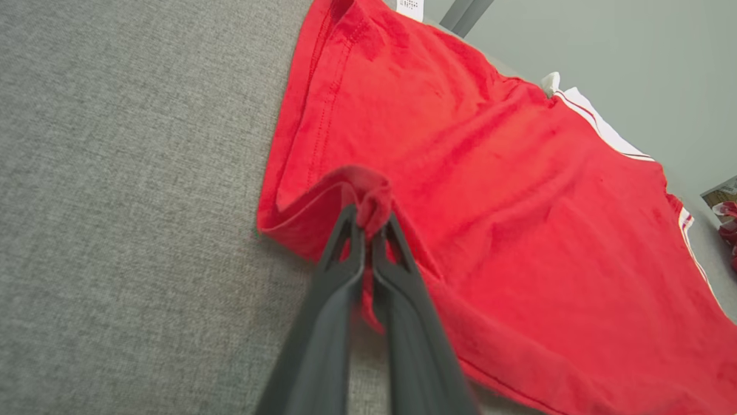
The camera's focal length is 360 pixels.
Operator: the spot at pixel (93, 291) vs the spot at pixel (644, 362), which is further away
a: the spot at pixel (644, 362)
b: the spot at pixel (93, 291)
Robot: a: the spot at pixel (644, 362)
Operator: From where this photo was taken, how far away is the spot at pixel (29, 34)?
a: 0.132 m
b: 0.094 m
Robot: a: 0.132 m
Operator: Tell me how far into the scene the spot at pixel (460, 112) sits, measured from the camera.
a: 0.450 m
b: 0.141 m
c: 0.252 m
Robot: c: 0.252 m
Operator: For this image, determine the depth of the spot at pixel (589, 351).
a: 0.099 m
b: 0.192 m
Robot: b: 0.192 m
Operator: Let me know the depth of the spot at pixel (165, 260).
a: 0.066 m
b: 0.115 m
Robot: b: 0.115 m
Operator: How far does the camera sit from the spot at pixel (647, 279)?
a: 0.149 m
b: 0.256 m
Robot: b: 0.256 m
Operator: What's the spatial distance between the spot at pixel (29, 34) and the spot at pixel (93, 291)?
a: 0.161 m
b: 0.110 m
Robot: b: 0.110 m
